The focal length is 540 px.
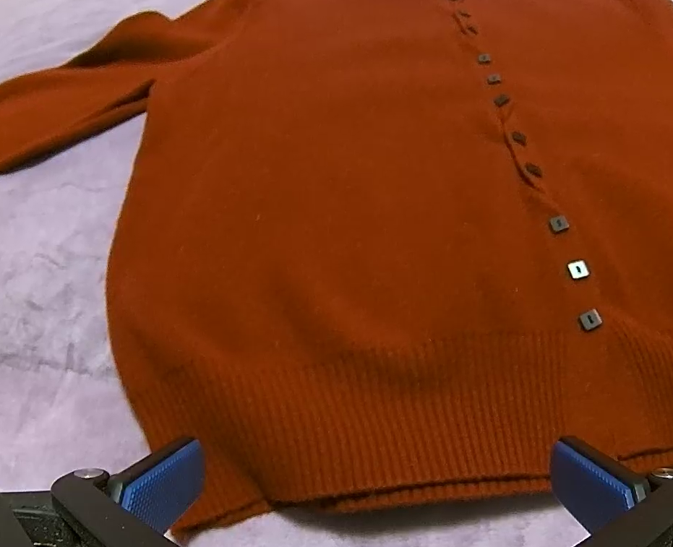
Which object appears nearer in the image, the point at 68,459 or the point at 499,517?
the point at 499,517

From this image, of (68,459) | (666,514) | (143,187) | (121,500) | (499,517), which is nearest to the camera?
(666,514)

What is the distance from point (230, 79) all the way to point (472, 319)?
0.247 metres

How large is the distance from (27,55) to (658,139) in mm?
581

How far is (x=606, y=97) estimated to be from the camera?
34.1 cm

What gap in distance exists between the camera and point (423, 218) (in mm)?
280

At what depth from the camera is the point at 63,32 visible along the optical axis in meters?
0.490

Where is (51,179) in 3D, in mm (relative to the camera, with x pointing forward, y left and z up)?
(341, 200, 68)

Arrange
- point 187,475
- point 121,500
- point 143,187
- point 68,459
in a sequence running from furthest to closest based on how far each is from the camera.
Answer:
point 143,187, point 68,459, point 187,475, point 121,500

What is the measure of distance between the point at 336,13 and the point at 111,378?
0.338 meters

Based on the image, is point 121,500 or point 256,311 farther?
point 256,311

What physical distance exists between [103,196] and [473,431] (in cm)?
25.9

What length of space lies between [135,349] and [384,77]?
0.790ft

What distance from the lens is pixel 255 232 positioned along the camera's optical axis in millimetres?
282

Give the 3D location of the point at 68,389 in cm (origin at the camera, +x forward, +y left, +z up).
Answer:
(25.6, 14.2, -5.8)

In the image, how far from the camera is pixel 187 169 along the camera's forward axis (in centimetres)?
31.5

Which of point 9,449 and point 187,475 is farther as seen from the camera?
point 9,449

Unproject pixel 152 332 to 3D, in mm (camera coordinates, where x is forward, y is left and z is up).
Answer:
(248, 88, -27)

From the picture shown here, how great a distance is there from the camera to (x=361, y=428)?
216 mm

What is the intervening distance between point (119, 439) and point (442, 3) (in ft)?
1.369

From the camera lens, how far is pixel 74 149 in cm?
35.9

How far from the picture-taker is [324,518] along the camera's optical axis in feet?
0.698

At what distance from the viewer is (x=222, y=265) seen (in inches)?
10.64
